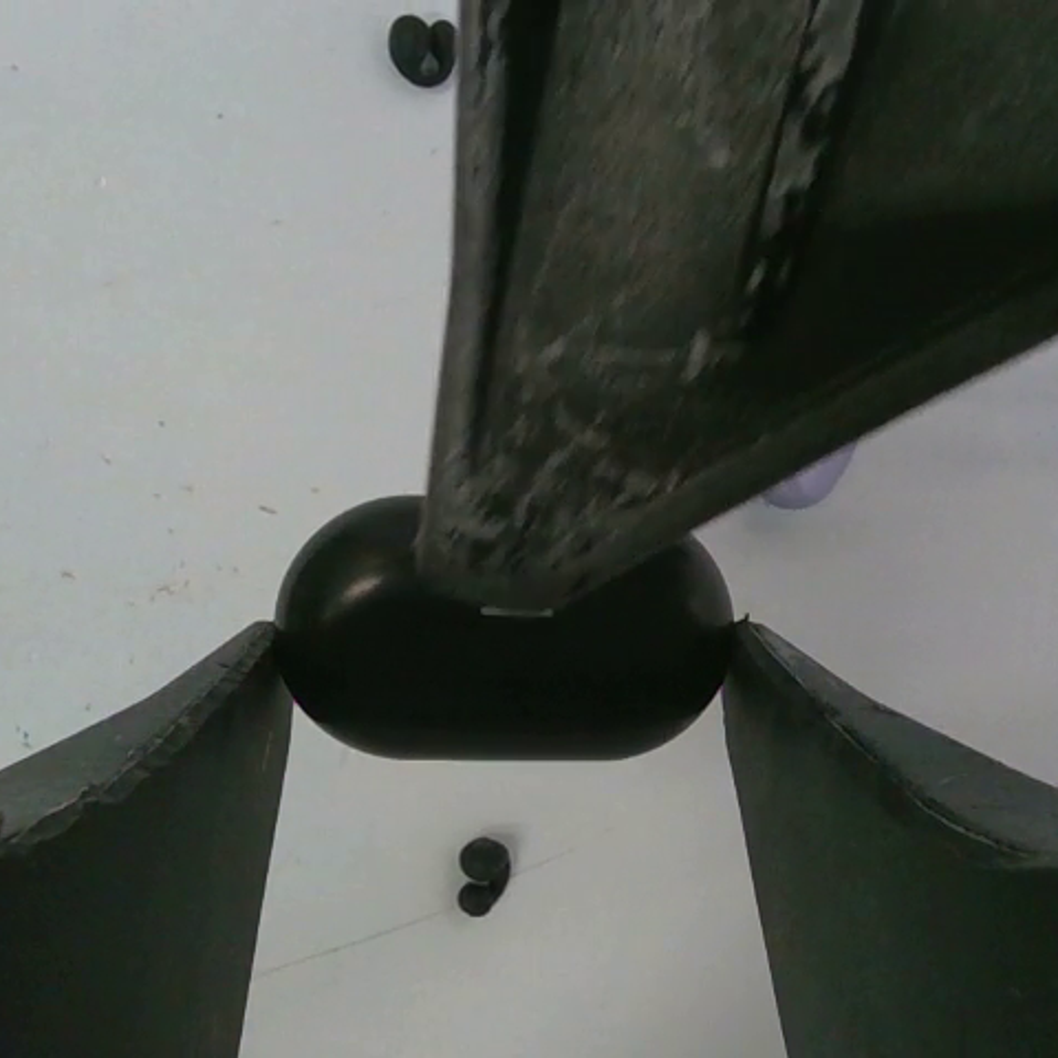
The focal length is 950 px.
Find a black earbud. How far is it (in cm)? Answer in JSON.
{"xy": [481, 858], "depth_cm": 33.9}
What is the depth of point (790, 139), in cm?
6.3
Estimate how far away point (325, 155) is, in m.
0.32
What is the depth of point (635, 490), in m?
0.08
